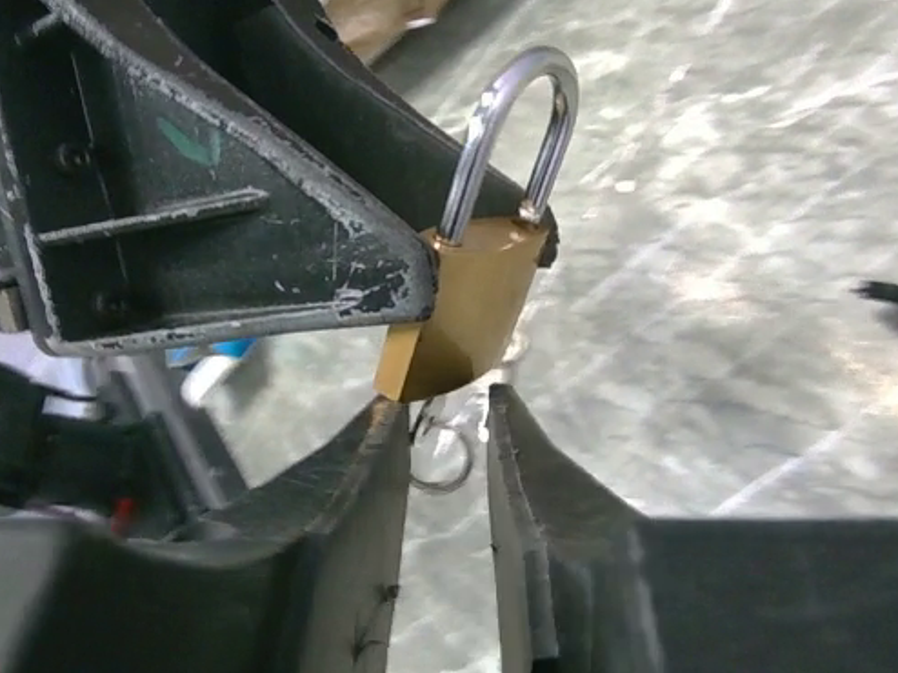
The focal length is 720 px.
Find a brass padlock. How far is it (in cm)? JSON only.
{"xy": [433, 357], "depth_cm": 12.6}
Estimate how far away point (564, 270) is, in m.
0.327
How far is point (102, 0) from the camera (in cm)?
12.6
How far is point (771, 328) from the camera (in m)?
0.256
